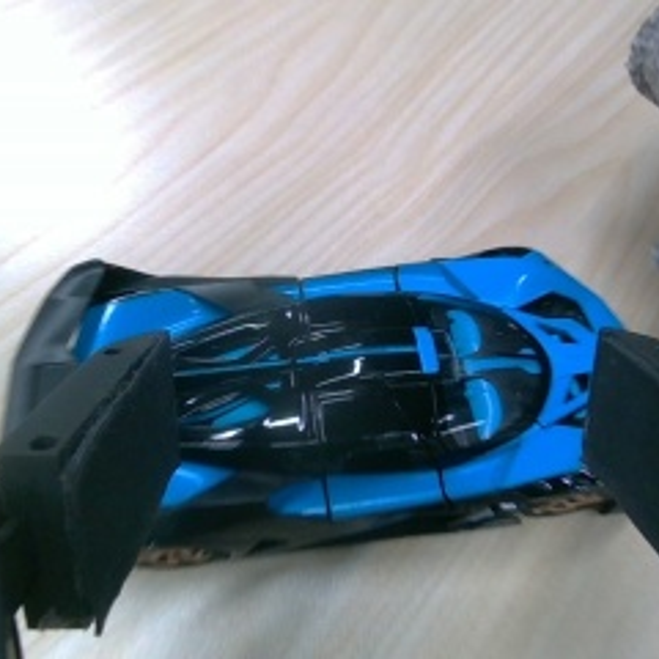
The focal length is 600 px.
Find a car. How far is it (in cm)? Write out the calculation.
Location: (383, 385)
Edge pixels: (309, 279), (318, 545)
Apparent span = √((318 - 309)² + (545 - 279)²) = 266 px
True span ≈ 6.3 cm
Depth = focal length × true span / apparent span = 600 × 6.3 / 266 = 14.2 cm
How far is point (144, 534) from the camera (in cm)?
8.5
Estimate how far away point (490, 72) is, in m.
0.242
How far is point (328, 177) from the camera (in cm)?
20.9
